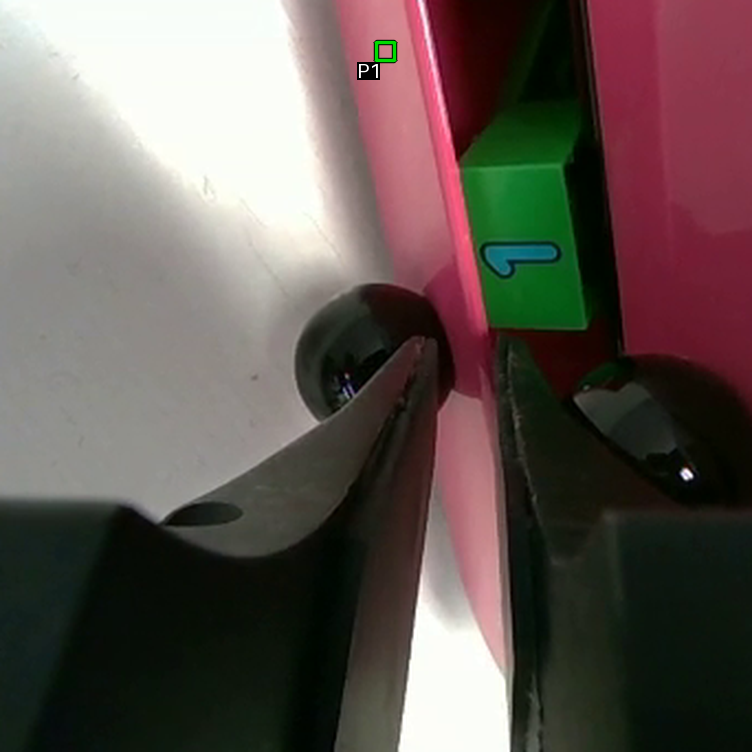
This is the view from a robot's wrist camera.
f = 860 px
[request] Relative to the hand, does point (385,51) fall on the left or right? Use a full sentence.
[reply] Compared with the jaws, point (385,51) is off to the left.
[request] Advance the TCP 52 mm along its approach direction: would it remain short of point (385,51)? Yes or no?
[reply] No
